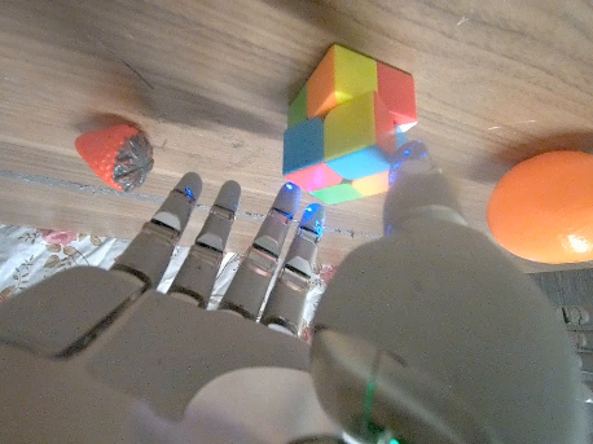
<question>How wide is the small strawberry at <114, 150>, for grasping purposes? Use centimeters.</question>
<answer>4.1 centimeters</answer>
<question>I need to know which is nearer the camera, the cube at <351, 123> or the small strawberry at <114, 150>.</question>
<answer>The cube</answer>
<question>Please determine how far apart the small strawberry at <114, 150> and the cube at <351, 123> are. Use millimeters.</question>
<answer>143 millimeters</answer>
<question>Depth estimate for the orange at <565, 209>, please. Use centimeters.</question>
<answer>17.7 centimeters</answer>
